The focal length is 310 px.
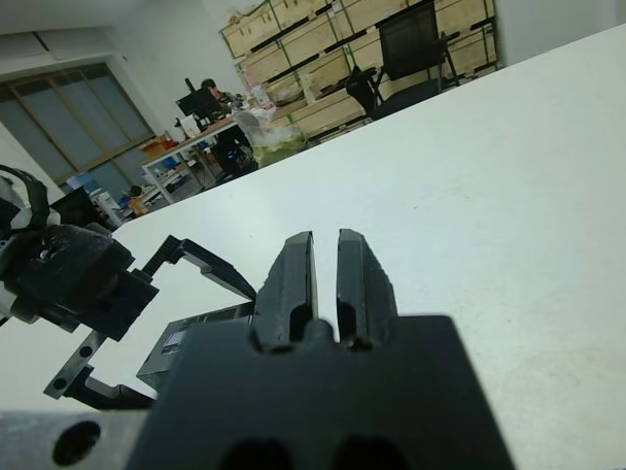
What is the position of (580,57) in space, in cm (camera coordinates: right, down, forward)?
(39.7, -26.5, 43.8)

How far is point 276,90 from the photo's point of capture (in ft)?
9.234

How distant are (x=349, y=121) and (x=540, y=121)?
2.318 metres

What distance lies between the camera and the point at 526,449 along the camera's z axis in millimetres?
116

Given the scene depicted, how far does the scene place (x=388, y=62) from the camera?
2196 millimetres

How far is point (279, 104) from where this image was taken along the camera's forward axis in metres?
2.814

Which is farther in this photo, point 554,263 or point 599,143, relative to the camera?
point 599,143

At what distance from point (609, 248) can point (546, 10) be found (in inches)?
104.46

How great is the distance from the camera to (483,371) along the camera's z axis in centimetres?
15.0

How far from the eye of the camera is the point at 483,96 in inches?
19.06

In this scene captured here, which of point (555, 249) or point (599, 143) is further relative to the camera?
point (599, 143)

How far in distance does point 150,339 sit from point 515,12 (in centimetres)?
276.0

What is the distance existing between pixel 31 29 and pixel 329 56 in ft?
11.230

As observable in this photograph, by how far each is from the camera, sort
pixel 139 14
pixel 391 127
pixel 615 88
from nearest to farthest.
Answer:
pixel 615 88 → pixel 391 127 → pixel 139 14

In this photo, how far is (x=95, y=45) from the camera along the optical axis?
165.33 inches

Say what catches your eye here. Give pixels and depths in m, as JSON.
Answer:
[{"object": "white desk", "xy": [523, 172], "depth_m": 0.275}, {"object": "lid", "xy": [161, 357], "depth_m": 0.247}]

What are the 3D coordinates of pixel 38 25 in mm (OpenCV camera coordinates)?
(-2992, -2287, 3418)

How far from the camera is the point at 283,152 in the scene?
8.149ft
